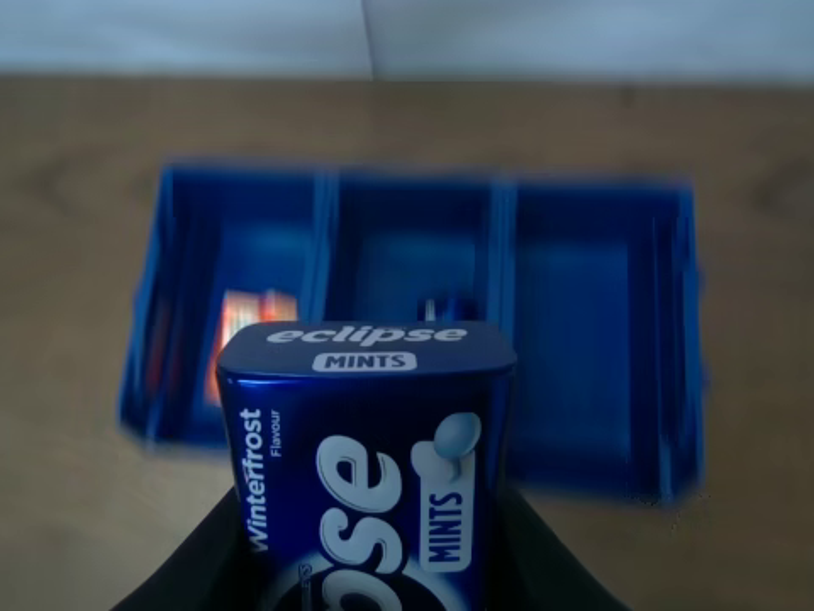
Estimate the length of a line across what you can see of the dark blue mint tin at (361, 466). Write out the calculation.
Actual span ≈ 3.3 cm
Edges: (233, 466), (501, 466)
Apparent span = 501 − 233 = 268 px
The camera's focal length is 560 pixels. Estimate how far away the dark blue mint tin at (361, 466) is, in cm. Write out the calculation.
Depth = focal length × actual span / apparent span = 560 × 3.3 / 268 = 6.9 cm
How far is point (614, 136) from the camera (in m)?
0.396
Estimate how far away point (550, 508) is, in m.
0.337
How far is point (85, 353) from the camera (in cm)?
38.8
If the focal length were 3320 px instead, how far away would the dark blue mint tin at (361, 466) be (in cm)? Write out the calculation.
Depth = focal length × actual span / apparent span = 3320 × 3.3 / 268 = 40.9 cm
